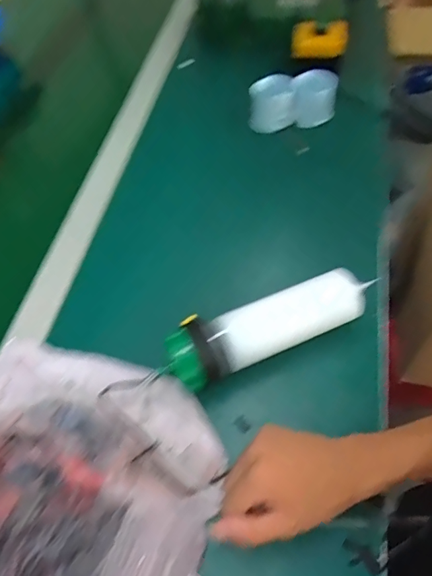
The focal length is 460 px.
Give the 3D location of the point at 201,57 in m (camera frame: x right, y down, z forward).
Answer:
(-0.025, -0.401, 0.799)

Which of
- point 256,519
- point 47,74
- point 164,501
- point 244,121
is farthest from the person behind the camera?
point 47,74

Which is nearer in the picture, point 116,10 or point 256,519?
point 256,519

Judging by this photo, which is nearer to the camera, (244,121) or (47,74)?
(244,121)

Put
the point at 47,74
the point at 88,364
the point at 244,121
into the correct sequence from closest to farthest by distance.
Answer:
the point at 88,364 → the point at 244,121 → the point at 47,74

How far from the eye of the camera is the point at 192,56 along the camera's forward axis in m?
0.803

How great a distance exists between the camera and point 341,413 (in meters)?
0.456

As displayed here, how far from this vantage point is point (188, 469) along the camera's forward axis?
15.50 inches

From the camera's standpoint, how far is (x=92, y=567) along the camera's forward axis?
0.354 m

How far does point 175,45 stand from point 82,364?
0.604 metres

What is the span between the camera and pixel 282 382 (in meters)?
0.441

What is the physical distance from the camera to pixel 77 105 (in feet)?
3.117

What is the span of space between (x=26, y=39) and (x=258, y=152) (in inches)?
31.86

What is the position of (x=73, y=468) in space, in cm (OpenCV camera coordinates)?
(-12.7, 16.2, 40.7)

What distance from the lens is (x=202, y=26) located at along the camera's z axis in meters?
0.795

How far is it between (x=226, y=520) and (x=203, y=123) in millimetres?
519

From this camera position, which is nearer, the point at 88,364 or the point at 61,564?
the point at 61,564

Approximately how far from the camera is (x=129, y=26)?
5.058ft

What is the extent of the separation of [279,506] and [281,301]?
0.179 metres

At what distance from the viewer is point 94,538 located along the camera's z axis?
1.206 ft

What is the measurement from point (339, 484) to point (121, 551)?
0.590 ft

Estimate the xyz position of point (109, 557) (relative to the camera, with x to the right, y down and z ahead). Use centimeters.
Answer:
(-8.4, 21.3, 35.9)

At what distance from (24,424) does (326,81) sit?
57.1 cm
